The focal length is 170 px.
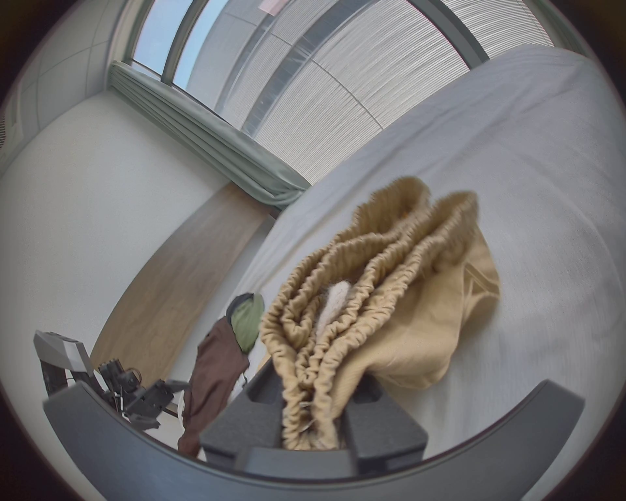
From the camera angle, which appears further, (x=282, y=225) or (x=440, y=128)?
(x=282, y=225)

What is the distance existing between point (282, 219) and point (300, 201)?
17.3 cm

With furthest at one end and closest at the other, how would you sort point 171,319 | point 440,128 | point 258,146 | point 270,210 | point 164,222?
point 270,210 → point 258,146 → point 164,222 → point 171,319 → point 440,128

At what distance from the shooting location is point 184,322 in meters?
0.661

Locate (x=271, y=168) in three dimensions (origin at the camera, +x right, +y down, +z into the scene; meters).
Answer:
(-0.278, -0.550, 1.047)

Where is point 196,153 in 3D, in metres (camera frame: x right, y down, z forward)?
(-0.891, -0.744, 1.024)

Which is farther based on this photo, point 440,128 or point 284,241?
point 284,241

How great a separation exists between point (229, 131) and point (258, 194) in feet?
1.596

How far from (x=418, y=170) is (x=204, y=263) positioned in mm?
1008

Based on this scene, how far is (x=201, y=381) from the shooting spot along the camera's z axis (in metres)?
0.308

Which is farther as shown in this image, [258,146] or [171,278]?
[258,146]

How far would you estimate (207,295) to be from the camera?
789mm

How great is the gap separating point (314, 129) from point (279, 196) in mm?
516

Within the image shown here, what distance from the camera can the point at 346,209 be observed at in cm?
39.1

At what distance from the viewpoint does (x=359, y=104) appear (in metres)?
0.775

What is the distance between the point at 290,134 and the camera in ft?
3.389

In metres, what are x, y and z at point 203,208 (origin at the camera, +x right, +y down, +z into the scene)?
(-0.700, -0.271, 0.946)

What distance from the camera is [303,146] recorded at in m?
1.073

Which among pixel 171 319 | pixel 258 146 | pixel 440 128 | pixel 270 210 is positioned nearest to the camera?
pixel 440 128

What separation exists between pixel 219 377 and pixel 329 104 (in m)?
1.315

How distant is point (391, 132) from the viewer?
541 millimetres

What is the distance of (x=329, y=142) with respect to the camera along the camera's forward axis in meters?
1.014

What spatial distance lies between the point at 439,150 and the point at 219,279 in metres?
1.038
